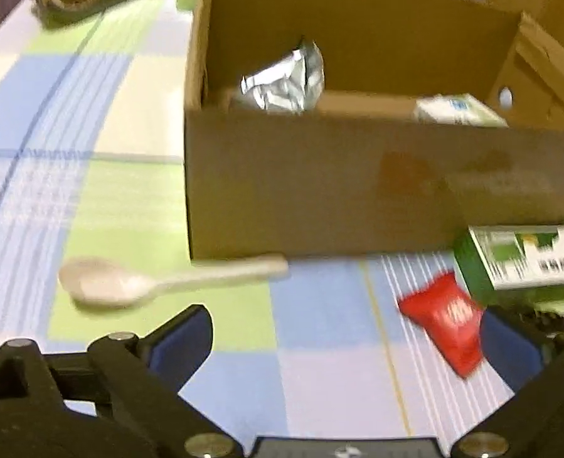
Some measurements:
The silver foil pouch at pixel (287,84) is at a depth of 36.7 cm.
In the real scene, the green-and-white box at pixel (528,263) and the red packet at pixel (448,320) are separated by 8.6 cm, point to point.
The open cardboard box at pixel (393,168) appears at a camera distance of 26.9 cm.
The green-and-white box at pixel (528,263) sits 31.1 cm from the camera.
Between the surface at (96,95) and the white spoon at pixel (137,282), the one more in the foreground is the white spoon at pixel (137,282).
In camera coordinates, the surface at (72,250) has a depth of 31.1 cm.
